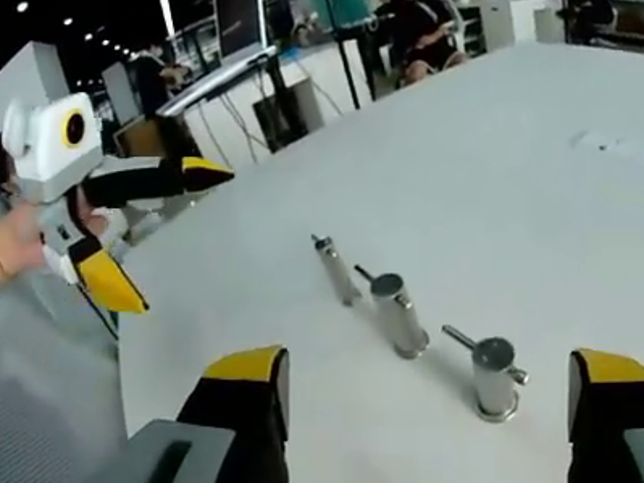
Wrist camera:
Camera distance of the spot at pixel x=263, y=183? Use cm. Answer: 53.5 cm
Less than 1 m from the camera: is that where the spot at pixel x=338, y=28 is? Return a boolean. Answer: false
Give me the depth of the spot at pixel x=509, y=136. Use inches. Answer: 15.1 in
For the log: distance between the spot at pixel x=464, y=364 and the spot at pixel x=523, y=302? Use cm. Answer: 6.3 cm
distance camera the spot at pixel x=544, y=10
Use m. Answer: 2.363 m
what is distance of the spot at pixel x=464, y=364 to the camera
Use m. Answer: 0.196 m
